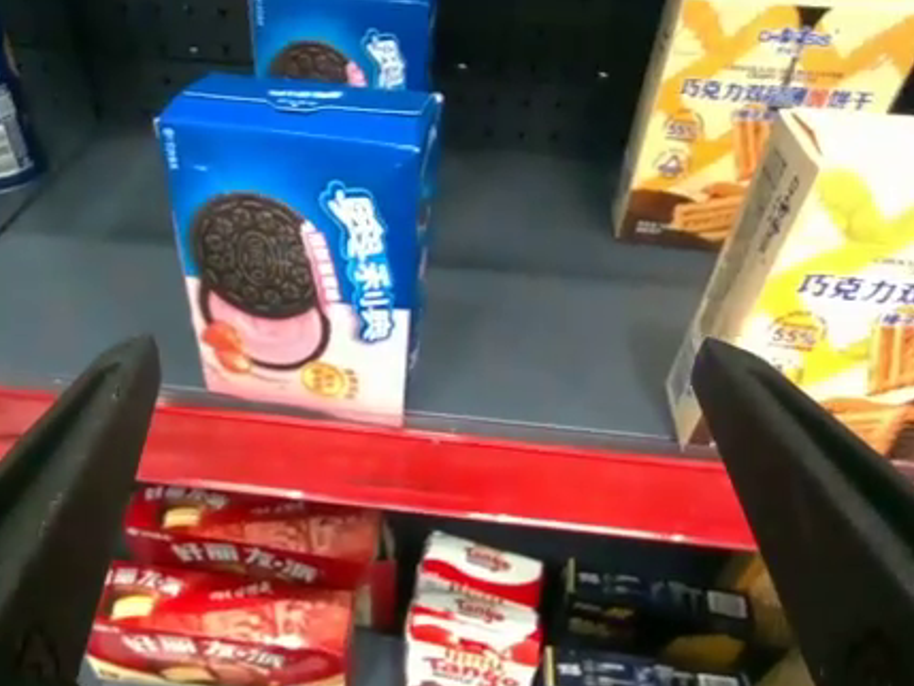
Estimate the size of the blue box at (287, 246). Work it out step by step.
Actual size: about 14.1 cm
Edge pixels: (274, 401), (302, 83)
Size in the image = sqrt((302 - 274)^2 + (401 - 83)^2) = 319 px
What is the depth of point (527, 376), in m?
0.357
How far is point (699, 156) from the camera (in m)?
0.413
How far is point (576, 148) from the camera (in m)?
0.543
